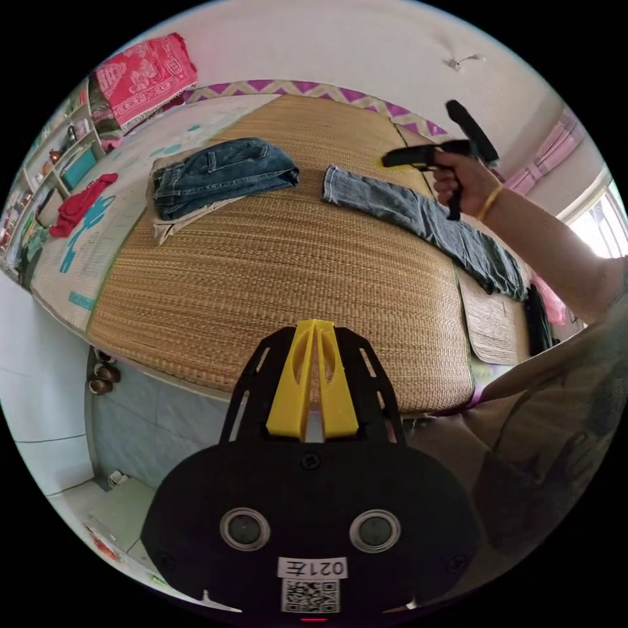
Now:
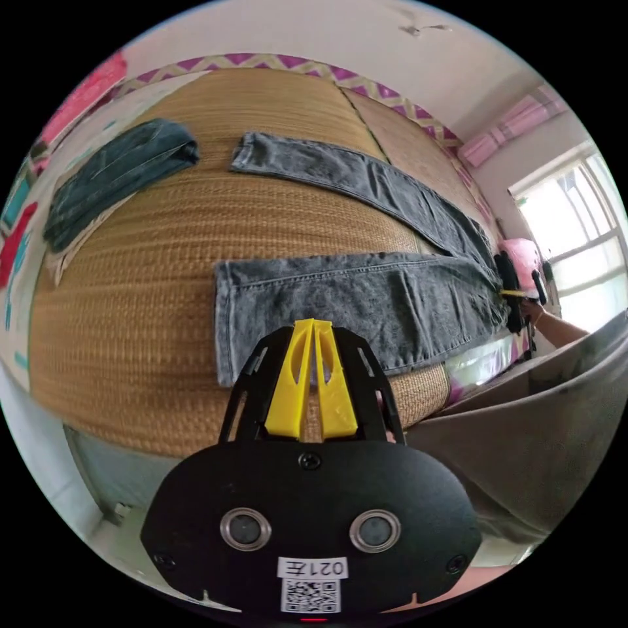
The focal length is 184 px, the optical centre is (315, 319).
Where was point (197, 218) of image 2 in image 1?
[301, 226]
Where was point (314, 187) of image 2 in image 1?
[382, 220]
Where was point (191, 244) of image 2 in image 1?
[298, 243]
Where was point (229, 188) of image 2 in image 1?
[323, 211]
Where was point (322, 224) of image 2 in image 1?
[386, 246]
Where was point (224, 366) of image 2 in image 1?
hidden
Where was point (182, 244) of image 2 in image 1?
[290, 242]
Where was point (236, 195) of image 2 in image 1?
[328, 216]
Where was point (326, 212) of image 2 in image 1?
[389, 238]
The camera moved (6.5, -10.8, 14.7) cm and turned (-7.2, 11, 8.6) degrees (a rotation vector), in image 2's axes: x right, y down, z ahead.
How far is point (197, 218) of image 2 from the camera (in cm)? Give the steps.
Same point in image 1: (301, 226)
Lens distortion: too large to triangulate
Depth by eye ≈ 30.2 cm
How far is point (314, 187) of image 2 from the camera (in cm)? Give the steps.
Same point in image 1: (382, 220)
Lens distortion: too large to triangulate
Depth by eye ≈ 40.5 cm
